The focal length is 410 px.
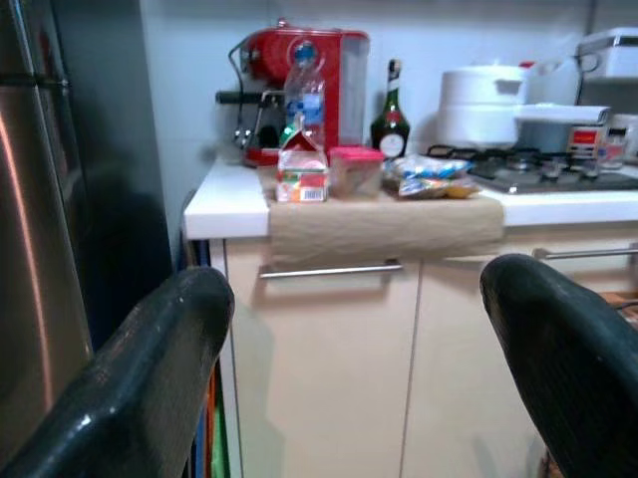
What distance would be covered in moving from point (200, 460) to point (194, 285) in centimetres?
61.1

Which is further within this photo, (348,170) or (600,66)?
(600,66)

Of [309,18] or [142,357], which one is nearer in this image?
[142,357]

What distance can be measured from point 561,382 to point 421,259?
55.9 centimetres

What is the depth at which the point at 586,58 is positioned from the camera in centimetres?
98.1

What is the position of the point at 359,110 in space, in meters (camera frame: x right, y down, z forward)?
(0.087, -0.290, 0.893)

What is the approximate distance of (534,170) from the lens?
772mm

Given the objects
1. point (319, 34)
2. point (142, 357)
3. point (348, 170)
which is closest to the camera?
point (142, 357)

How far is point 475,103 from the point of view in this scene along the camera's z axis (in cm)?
85.6

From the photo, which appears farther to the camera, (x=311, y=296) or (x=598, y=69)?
(x=598, y=69)

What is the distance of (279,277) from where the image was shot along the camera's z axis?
56.5cm

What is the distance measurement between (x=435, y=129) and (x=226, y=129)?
0.56 m

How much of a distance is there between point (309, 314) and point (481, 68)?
623 millimetres

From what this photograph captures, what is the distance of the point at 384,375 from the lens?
2.268 feet

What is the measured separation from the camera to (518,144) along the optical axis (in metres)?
0.92

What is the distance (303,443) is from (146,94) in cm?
76.5

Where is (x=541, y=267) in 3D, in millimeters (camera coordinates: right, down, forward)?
(48, 6, 88)

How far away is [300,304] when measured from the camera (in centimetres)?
61.4

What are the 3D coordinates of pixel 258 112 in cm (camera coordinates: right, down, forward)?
(-13.1, -27.7, 86.7)

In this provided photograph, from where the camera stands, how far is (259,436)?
2.283 feet

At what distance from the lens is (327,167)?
21.90 inches

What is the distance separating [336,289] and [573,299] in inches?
21.31

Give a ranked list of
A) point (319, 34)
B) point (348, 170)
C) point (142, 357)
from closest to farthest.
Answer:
point (142, 357), point (348, 170), point (319, 34)
